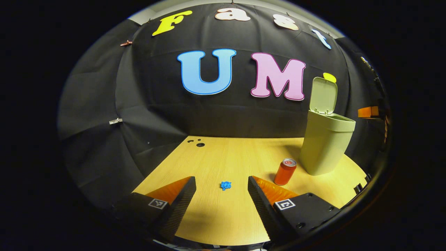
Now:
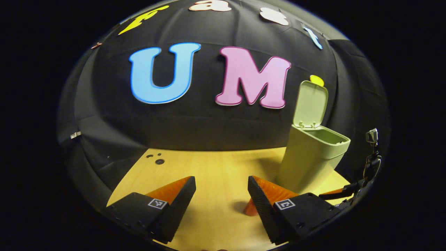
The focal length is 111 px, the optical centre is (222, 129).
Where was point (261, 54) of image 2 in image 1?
[281, 57]
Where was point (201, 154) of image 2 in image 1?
[237, 140]
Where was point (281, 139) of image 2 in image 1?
[302, 128]
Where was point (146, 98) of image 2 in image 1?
[196, 90]
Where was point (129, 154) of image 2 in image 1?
[170, 141]
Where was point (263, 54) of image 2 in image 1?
[283, 57]
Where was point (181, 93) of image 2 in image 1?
[224, 87]
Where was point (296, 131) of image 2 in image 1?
[311, 115]
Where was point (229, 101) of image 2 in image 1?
[260, 94]
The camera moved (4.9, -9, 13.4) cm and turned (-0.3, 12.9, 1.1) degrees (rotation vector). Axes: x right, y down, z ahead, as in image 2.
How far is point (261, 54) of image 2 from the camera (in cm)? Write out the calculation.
Same point in image 1: (281, 57)
Lens distortion: too large to triangulate
Depth by eye: about 38.7 cm
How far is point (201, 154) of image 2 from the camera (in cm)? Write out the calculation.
Same point in image 1: (237, 140)
Lens distortion: too large to triangulate
Depth by eye: about 62.0 cm
